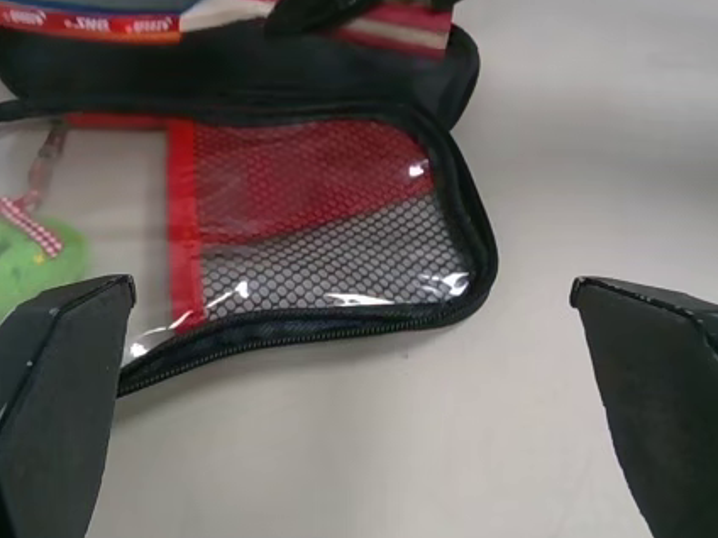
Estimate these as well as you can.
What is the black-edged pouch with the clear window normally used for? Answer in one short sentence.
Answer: It is used for storing and carrying small items.
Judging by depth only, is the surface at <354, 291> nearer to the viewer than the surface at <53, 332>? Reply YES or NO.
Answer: NO
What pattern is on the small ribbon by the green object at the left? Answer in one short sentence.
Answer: The ribbon has a red and white checked pattern.
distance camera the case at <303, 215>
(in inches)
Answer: ~10.4 inches
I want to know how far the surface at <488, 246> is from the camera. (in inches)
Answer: ~10.0 inches
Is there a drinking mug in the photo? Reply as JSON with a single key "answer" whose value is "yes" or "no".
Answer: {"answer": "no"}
